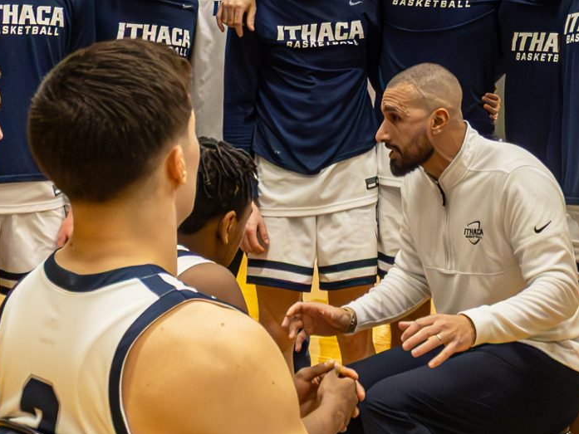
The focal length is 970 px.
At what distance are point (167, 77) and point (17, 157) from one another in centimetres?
250

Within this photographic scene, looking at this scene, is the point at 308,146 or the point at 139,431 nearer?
the point at 139,431

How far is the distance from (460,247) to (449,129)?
1.18 ft

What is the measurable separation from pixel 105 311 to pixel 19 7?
2.73m

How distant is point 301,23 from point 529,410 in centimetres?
196

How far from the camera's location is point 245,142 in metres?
4.00

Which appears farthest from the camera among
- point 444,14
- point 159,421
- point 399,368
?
point 444,14

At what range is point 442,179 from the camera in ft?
9.67

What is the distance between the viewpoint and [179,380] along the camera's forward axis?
126 centimetres

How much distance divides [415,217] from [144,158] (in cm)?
175

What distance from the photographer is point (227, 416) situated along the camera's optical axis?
1279mm

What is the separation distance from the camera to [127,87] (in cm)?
140

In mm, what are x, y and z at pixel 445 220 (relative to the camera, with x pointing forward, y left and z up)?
(2931, -473, -10)

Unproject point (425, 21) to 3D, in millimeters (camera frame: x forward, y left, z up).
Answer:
(3815, -540, 778)

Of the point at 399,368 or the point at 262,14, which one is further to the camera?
the point at 262,14

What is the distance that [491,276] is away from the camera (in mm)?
2838

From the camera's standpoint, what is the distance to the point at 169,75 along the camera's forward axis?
146 centimetres

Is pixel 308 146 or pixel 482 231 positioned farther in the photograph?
pixel 308 146

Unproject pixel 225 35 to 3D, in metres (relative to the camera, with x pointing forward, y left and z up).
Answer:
(4.26, 0.28, 0.80)

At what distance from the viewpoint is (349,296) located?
13.5 ft

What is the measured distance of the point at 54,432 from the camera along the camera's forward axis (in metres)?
1.39

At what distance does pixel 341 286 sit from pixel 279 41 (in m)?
1.05

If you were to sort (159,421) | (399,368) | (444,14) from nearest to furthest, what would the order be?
(159,421), (399,368), (444,14)
